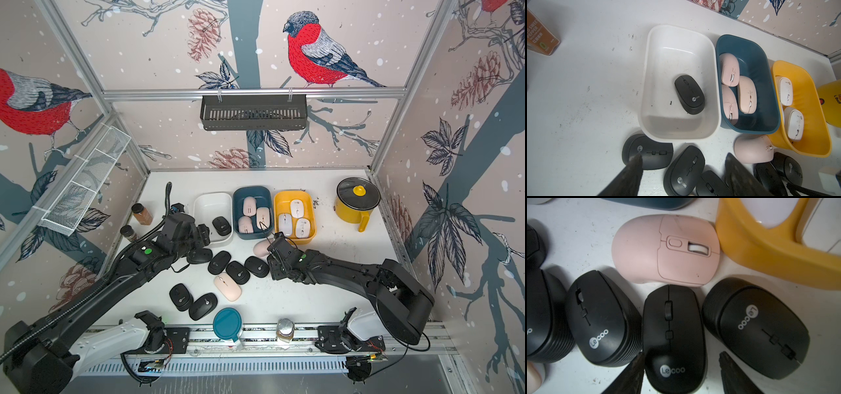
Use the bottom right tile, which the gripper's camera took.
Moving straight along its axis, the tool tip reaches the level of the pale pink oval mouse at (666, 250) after 0.03 m.
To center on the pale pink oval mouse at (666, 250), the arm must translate left.
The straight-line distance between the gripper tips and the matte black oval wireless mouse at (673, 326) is 0.03 m.
